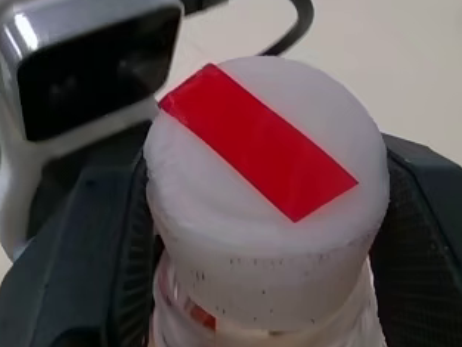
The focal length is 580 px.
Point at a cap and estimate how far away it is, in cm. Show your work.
Position in the image: (264, 167)
Endpoints: (258, 58), (278, 329)
Size in pixels = √((278 − 258)² + (329 − 58)²) = 272 px
Real size ≈ 3.9 cm
Distance from the camera = focal length × real size ÷ size in pixels = 580 × 3.9 ÷ 272 = 8.3 cm
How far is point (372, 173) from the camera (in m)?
0.077
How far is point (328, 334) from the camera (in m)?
0.087
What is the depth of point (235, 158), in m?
0.078
